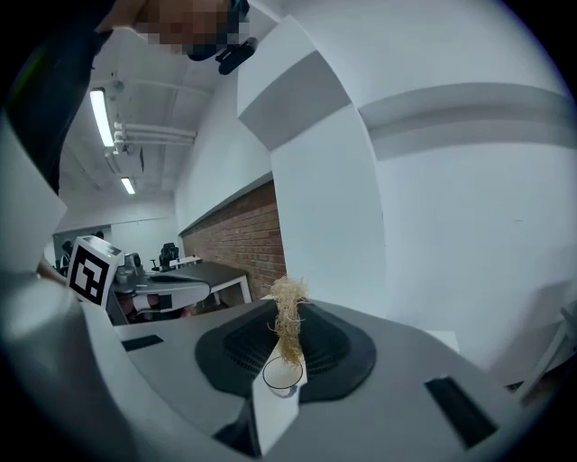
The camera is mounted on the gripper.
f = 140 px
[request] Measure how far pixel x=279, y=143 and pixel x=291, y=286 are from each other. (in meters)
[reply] 0.604
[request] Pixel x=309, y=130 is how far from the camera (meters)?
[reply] 0.453
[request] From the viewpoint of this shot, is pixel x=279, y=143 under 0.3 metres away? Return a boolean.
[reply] false
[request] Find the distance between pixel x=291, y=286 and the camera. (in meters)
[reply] 0.110
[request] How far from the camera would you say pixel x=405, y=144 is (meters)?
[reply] 0.347
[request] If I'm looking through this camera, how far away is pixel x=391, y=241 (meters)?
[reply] 0.438
